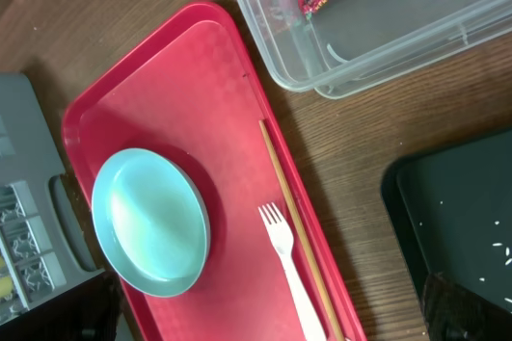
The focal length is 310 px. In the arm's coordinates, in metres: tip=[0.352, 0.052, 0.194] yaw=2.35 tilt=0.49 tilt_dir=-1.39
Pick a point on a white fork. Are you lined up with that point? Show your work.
White fork: pixel (278, 227)
Spot straight below the gripper: (364, 178)
Error right in the image ≈ -0.081 m
Error up in the image ≈ -0.056 m
Image right, in the arm's axes = (cos(yaw), sin(yaw)) = (cos(2.35), sin(2.35)) = (-0.703, 0.711)
Image up, in the arm's axes = (-sin(yaw), cos(yaw)) = (-0.711, -0.703)
Move = error right · image right + error up · image up = -0.081 · (-0.703, 0.711) + (-0.056) · (-0.711, -0.703) = (0.097, -0.018) m
New position = tip + move = (0.352, 0.052) + (0.097, -0.018) = (0.449, 0.034) m
Distance to move = √(0.097² + (-0.018)²) = 0.099 m
Lined up (within 0.02 m)? 0.099 ≥ 0.02, so no
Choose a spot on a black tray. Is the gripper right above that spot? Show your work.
Black tray: pixel (460, 187)
Spot straight below the gripper: (364, 178)
Error right in the image ≈ 0.074 m
Error up in the image ≈ 0.000 m
Image right, in the arm's axes = (cos(yaw), sin(yaw)) = (cos(2.35), sin(2.35)) = (-0.703, 0.711)
Image up, in the arm's axes = (-sin(yaw), cos(yaw)) = (-0.711, -0.703)
Move = error right · image right + error up · image up = 0.074 · (-0.703, 0.711) + 0.000 · (-0.711, -0.703) = (-0.052, 0.053) m
New position = tip + move = (0.352, 0.052) + (-0.052, 0.053) = (0.300, 0.105) m
Distance to move = √((-0.052)² + 0.053²) = 0.074 m
Lined up (within 0.02 m)? 0.074 ≥ 0.02, so no
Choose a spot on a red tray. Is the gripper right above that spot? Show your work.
Red tray: pixel (175, 104)
Spot straight below the gripper: (364, 178)
Error right in the image ≈ -0.210 m
Error up in the image ≈ 0.068 m
Image right, in the arm's axes = (cos(yaw), sin(yaw)) = (cos(2.35), sin(2.35)) = (-0.703, 0.711)
Image up, in the arm's axes = (-sin(yaw), cos(yaw)) = (-0.711, -0.703)
Move = error right · image right + error up · image up = -0.210 · (-0.703, 0.711) + 0.068 · (-0.711, -0.703) = (0.099, -0.197) m
New position = tip + move = (0.352, 0.052) + (0.099, -0.197) = (0.451, -0.145) m
Distance to move = √(0.099² + (-0.197)²) = 0.220 m
Lined up (within 0.02 m)? 0.220 ≥ 0.02, so no
